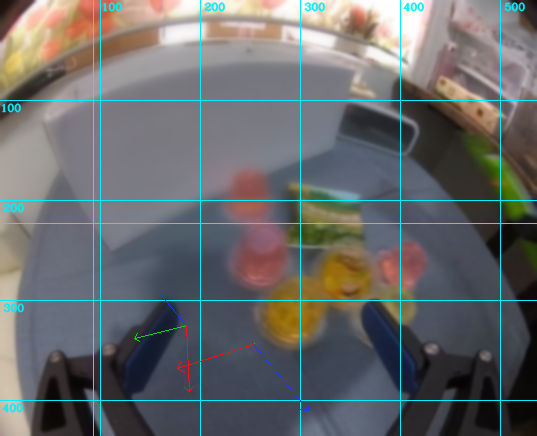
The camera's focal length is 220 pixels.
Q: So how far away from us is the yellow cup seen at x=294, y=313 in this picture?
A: about 12.0 centimeters
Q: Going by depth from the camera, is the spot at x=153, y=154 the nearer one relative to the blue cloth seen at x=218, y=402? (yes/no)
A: no
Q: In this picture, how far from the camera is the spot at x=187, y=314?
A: about 12.8 centimeters
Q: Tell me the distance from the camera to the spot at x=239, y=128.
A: about 16.5 centimeters
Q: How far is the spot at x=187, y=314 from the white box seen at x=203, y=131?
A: about 12.5 centimeters
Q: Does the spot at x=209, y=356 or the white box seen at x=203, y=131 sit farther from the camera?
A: the white box seen at x=203, y=131
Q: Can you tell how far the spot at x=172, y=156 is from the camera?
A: about 14.2 centimeters
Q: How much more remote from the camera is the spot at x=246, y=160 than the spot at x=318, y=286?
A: about 6.9 centimeters
